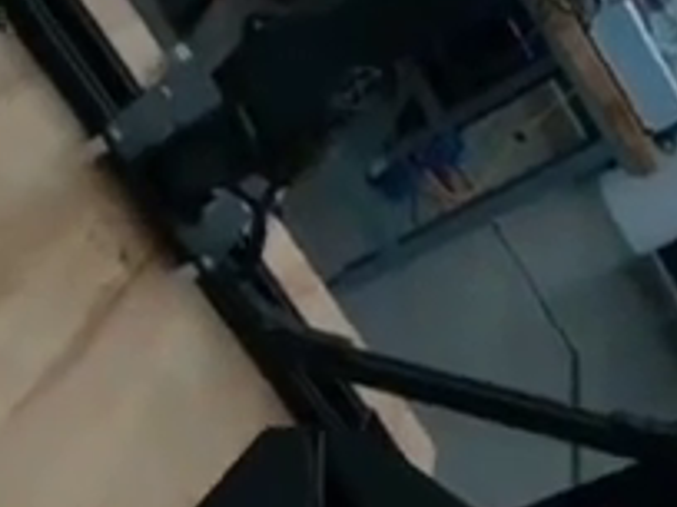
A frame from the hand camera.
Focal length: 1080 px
depth of point [632, 270] - 584.9 cm
point [194, 64] or point [562, 4] farther away - Point [562, 4]
point [283, 147] z-depth - 71.8 cm
point [632, 270] / point [194, 64] distance - 533.9 cm
camera range to point [207, 250] - 74.8 cm
point [77, 296] depth - 63.0 cm
